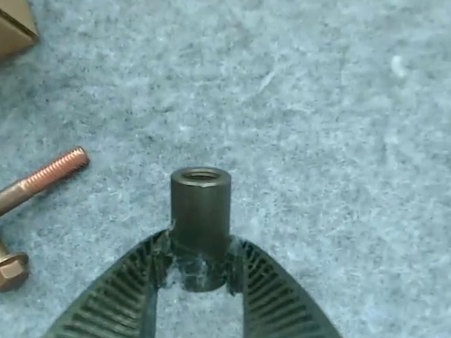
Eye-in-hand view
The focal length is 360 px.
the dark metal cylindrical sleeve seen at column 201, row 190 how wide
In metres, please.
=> 0.018 metres
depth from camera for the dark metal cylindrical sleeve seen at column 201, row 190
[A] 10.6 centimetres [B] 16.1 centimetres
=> [A]
